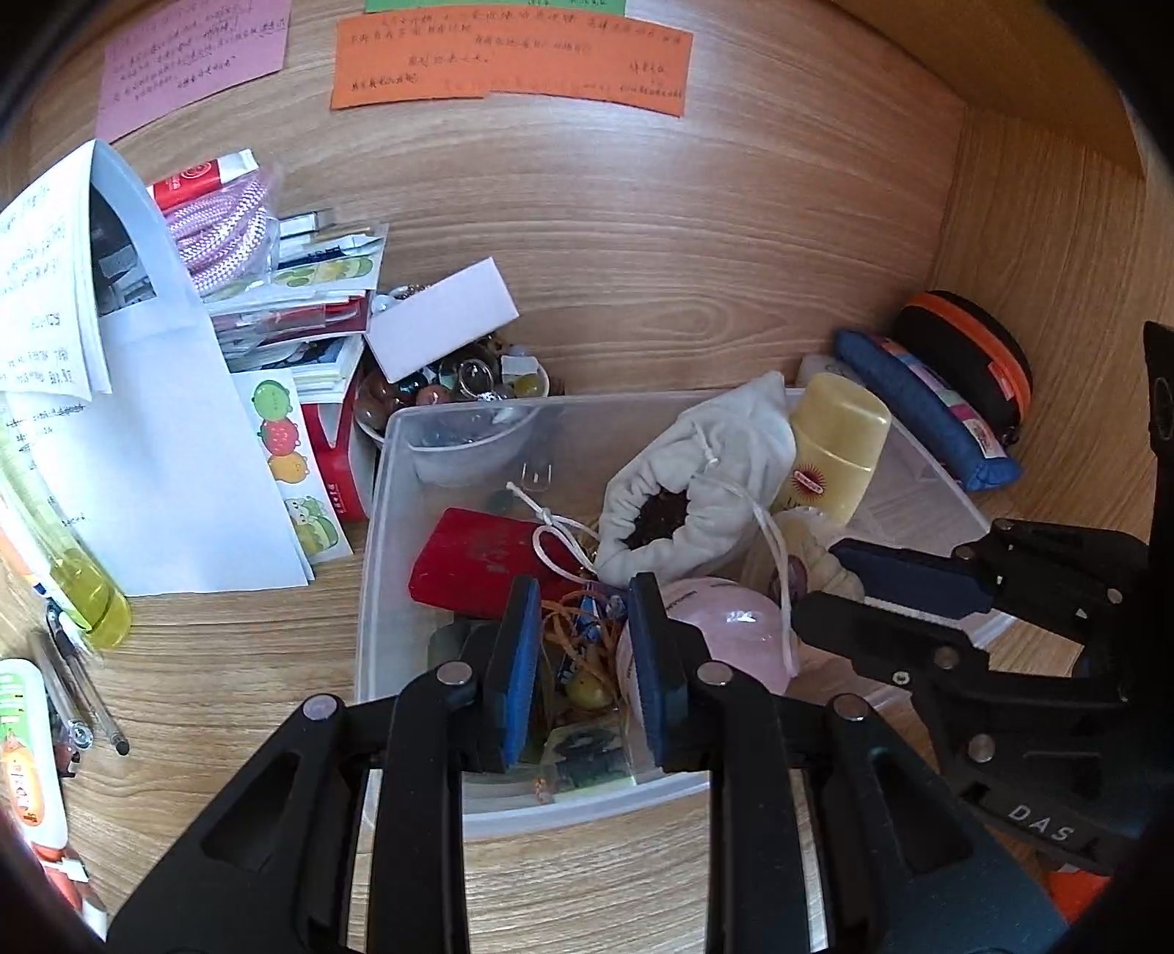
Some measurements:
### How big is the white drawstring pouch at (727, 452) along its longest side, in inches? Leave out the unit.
3.7

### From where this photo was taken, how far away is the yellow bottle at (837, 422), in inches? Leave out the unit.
6.2

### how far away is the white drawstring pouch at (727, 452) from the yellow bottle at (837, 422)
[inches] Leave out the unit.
1.9

